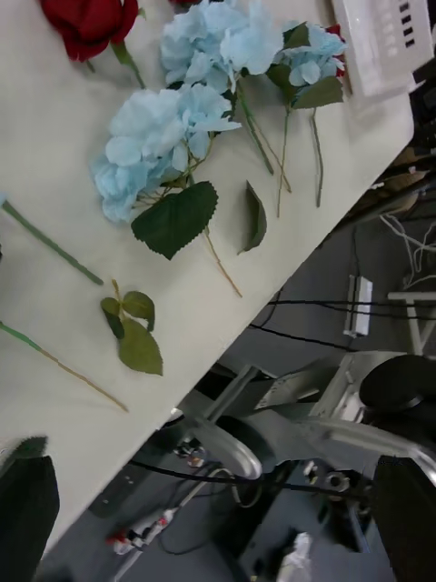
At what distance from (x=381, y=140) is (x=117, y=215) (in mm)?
821

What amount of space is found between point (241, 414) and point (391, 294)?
2.512 metres

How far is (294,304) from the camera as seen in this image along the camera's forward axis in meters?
1.994

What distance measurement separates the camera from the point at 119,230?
0.389 metres

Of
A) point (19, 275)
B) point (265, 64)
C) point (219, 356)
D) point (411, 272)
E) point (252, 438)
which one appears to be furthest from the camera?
point (411, 272)

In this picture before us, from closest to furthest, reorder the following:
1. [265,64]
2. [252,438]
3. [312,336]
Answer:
[265,64]
[252,438]
[312,336]

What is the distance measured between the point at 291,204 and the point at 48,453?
0.507m

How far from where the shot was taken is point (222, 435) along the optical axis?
0.667 meters

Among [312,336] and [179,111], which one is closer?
[179,111]

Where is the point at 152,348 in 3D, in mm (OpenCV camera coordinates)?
(-71, 64, 398)

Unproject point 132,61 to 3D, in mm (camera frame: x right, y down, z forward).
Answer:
(-89, -243, 373)

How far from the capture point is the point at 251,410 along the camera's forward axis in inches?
25.62

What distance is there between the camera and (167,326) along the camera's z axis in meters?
0.434

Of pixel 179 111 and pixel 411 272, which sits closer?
pixel 179 111

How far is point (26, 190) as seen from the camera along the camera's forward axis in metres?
0.323

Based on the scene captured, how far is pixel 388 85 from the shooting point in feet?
2.806

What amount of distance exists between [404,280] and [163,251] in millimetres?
3249

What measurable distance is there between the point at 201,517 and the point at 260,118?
1518 mm

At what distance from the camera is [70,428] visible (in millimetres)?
350

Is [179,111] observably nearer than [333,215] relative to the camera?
Yes

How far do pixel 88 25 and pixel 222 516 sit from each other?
1741 mm

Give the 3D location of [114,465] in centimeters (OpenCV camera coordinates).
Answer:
(-11.0, 18.9, 38.4)

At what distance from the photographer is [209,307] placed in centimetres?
48.2
